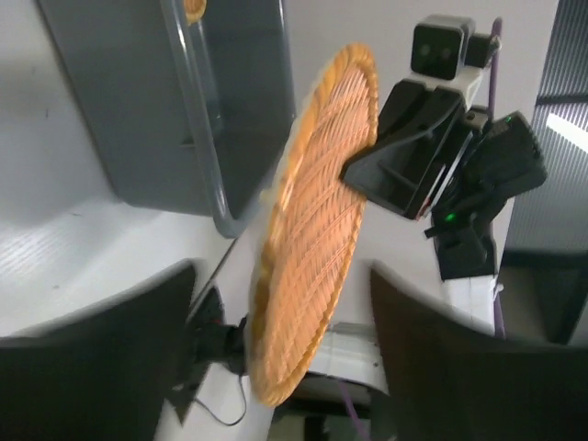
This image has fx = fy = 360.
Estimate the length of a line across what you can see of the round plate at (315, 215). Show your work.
Physical size ~ 16.0 cm
Edge pixels: (275, 406), (347, 46)
Apparent size = sqrt((347 - 275)**2 + (406 - 46)**2) = 367 px
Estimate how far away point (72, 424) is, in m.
0.064
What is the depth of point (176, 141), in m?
0.328
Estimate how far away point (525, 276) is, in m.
2.174
